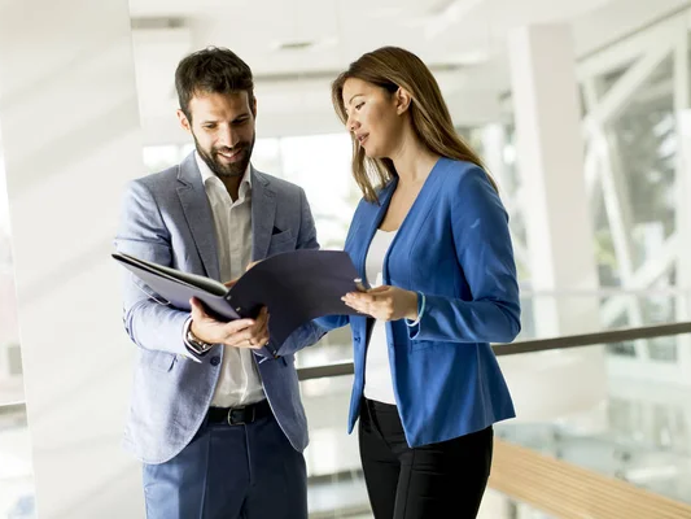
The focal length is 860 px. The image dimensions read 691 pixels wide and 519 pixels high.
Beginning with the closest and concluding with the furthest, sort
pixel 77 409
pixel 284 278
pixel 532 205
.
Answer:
pixel 284 278 < pixel 77 409 < pixel 532 205

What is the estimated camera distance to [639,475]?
3.96 meters

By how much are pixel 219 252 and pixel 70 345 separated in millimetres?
998

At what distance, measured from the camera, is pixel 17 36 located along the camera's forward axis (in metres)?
2.82

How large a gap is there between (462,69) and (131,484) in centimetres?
239

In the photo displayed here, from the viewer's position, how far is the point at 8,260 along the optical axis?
3.31 m

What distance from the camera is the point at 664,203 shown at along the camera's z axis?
4.51 meters

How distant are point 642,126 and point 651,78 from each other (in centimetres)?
26

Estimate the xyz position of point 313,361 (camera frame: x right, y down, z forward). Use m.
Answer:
(-0.13, 0.41, 3.45)

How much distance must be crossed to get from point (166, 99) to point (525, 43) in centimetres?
190

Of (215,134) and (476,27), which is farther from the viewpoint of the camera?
(476,27)

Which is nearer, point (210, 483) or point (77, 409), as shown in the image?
point (210, 483)

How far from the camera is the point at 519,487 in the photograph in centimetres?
339

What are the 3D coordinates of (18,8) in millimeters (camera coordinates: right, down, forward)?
(-1061, -815, 2814)

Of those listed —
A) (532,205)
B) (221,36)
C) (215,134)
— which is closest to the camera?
(215,134)

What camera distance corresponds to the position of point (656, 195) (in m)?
4.50

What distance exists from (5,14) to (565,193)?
2684 mm

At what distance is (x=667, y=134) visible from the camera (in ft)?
14.9

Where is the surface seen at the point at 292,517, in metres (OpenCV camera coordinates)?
(-0.13, 0.62, 2.08)

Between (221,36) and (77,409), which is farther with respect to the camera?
(221,36)

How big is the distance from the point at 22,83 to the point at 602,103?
2862 mm

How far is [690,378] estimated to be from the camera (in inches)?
163

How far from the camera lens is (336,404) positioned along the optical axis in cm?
338
